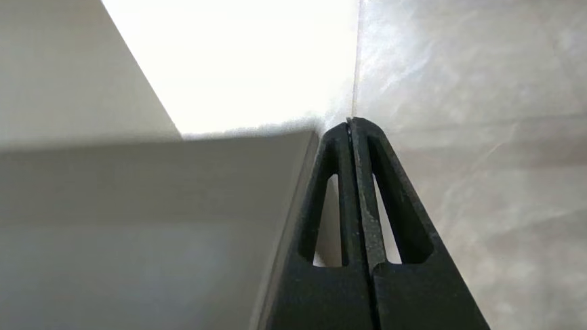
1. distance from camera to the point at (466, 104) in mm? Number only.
1174
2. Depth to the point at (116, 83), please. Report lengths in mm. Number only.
1044
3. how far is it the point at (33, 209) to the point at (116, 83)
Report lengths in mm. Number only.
699
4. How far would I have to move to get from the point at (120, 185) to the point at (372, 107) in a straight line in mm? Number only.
971
